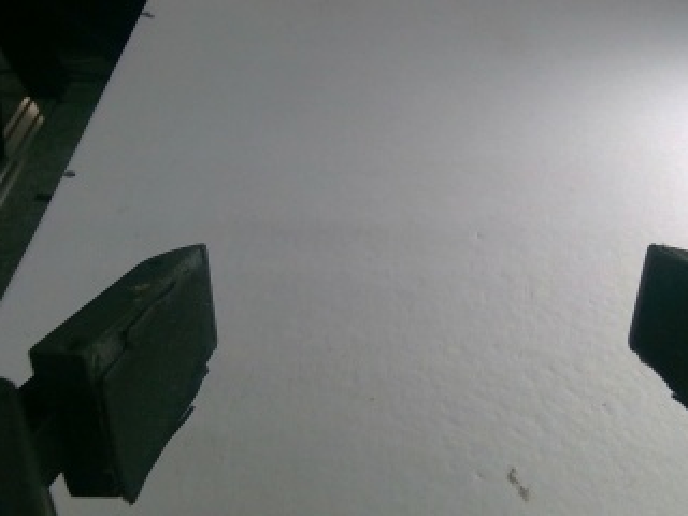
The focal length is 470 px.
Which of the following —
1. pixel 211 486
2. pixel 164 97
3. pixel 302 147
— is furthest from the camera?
pixel 164 97

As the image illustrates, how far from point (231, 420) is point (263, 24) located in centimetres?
21.8

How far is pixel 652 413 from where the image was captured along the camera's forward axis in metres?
0.13

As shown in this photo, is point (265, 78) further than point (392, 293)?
Yes

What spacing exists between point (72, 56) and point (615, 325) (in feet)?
5.07

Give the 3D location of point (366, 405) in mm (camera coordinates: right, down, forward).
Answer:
(7, 43, 136)

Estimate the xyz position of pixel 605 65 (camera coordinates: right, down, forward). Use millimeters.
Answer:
(143, -105, 245)

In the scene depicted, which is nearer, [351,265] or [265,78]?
[351,265]

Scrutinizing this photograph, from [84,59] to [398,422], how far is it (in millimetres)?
1529

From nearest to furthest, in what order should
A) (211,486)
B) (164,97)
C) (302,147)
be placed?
(211,486), (302,147), (164,97)

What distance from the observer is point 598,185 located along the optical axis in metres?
0.19

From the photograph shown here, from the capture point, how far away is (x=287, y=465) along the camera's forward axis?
126 millimetres

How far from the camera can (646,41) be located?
10.31 inches

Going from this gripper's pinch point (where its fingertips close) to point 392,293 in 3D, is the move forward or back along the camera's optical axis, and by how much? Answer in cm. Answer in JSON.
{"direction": "forward", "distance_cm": 4.8}

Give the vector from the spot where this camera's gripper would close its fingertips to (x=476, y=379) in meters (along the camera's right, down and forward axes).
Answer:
(0.023, 0.035, 0.030)

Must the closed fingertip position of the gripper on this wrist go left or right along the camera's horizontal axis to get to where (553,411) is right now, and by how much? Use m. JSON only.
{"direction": "right", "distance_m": 0.045}

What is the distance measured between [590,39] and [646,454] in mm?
234

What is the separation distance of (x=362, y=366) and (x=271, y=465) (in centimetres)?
3.7

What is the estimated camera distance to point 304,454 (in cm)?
12.8

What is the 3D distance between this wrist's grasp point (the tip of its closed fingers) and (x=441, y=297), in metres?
0.05

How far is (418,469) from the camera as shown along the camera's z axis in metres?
0.12

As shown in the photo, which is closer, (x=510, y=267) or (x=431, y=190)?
(x=510, y=267)

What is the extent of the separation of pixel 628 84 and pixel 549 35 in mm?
57

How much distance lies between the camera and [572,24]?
270 millimetres

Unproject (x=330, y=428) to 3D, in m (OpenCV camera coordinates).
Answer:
(-0.004, 0.048, 0.132)

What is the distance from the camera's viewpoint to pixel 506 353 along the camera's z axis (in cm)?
14.5

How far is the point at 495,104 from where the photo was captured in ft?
0.73
